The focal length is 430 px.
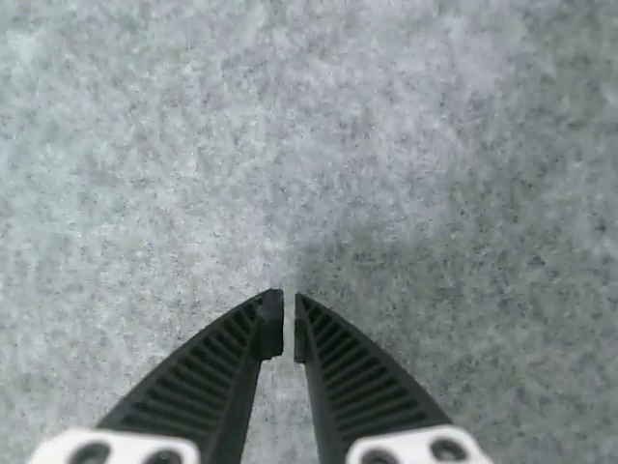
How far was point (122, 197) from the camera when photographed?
0.486 feet

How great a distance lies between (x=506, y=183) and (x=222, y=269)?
0.092 m

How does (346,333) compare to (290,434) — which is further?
(290,434)

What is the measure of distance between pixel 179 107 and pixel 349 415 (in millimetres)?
112

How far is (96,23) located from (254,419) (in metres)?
0.146

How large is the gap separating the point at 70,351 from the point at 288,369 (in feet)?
0.246

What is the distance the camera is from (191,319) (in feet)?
0.465

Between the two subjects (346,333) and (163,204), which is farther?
(163,204)

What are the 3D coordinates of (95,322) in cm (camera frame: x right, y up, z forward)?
(-7.5, -3.0, 14.6)

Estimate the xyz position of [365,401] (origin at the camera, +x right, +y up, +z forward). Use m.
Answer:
(0.010, -0.034, 0.089)

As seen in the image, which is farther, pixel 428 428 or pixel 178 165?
pixel 178 165

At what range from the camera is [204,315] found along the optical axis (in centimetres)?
14.1

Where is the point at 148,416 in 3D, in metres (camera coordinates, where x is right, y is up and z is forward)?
(-0.032, -0.035, 0.083)

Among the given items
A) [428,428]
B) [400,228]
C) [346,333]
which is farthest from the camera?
[400,228]

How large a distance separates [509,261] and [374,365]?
57 millimetres

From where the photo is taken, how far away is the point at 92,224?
14.9 centimetres

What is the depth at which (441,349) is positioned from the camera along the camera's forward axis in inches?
5.09

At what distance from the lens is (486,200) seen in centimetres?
13.1

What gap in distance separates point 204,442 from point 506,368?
0.089 metres

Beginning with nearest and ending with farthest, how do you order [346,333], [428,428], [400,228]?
[428,428] < [346,333] < [400,228]

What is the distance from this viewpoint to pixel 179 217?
0.475 feet

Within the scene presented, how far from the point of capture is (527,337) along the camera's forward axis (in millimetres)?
126

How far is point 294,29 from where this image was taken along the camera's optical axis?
14.3 centimetres
